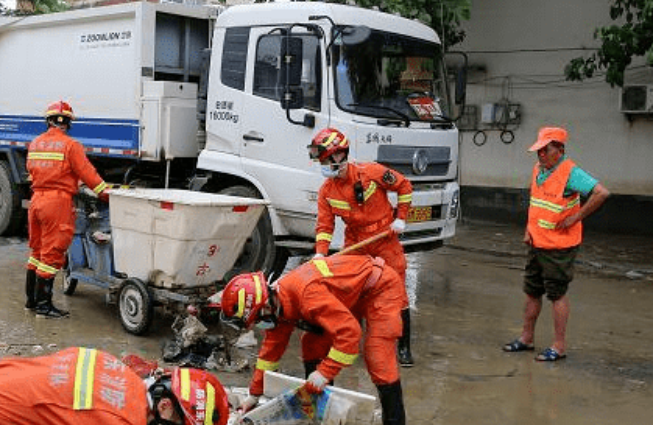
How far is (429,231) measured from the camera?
7.74 metres

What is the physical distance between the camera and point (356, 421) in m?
4.44

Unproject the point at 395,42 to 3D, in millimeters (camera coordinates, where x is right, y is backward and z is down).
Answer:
(592, -7787, -1483)

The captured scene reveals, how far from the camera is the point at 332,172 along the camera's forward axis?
5.59m

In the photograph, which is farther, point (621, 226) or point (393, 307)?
point (621, 226)

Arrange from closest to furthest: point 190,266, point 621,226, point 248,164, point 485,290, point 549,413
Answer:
1. point 549,413
2. point 190,266
3. point 248,164
4. point 485,290
5. point 621,226

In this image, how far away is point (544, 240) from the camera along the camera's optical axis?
618cm

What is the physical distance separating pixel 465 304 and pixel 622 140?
700 centimetres

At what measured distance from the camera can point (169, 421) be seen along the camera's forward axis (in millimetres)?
2783

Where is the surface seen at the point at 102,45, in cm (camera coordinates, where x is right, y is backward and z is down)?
(-234, -905, -175)

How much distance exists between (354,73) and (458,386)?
9.57ft

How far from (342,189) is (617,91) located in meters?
9.57

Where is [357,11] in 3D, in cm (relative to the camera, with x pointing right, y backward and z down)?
(26, -755, -171)

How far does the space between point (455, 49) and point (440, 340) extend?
899cm

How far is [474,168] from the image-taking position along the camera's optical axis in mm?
15632

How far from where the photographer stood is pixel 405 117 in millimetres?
7559

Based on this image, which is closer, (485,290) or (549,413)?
(549,413)

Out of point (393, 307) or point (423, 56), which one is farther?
point (423, 56)

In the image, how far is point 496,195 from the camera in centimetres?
1531

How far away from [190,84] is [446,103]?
8.26ft

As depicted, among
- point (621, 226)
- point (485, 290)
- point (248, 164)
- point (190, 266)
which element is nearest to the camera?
point (190, 266)

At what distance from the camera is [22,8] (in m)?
27.0

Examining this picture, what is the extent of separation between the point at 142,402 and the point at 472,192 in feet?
43.6
